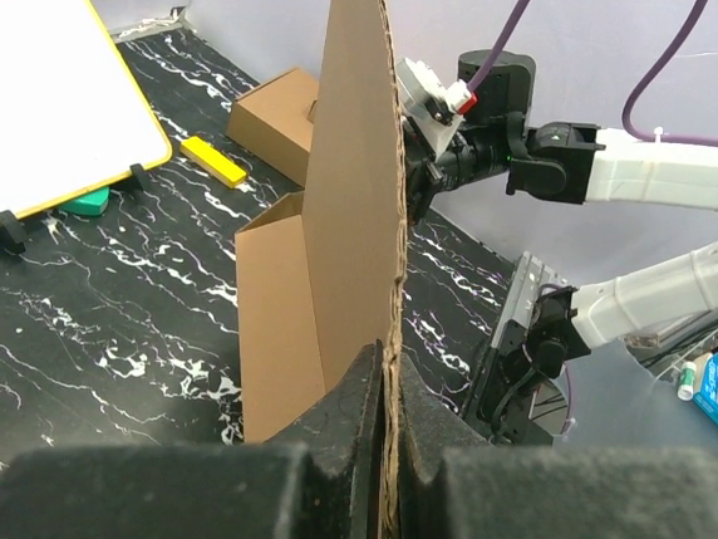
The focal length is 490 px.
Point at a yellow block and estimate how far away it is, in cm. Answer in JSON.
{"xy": [196, 150], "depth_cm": 65.0}
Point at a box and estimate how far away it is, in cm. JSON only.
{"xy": [271, 118], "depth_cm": 68.5}
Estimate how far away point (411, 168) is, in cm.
42.7
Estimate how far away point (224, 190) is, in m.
0.650
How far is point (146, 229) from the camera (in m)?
0.555
